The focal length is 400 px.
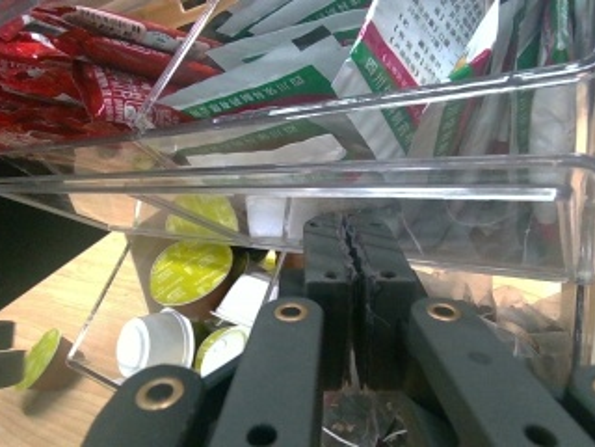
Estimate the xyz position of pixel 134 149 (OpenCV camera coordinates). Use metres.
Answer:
(-0.059, -0.027, 0.148)

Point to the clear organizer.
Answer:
[566,187]

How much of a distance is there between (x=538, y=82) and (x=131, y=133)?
123 millimetres

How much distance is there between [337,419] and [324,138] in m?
0.118

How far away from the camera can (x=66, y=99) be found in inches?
6.22

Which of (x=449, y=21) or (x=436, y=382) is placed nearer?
(x=436, y=382)

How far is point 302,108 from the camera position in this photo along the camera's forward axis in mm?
108

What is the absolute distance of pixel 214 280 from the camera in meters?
0.230

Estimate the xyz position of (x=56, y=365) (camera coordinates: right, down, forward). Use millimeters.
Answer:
(-205, 121, 346)

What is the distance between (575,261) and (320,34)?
0.086 meters

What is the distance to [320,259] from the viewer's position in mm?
88

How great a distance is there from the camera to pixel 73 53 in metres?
0.141

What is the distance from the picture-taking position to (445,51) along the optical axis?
4.89 inches

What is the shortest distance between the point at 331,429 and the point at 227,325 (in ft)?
0.368

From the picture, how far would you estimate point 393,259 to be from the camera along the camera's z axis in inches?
3.41

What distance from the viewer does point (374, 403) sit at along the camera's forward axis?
0.542ft

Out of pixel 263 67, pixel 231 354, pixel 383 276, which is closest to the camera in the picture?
pixel 383 276

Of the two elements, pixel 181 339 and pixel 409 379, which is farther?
pixel 181 339
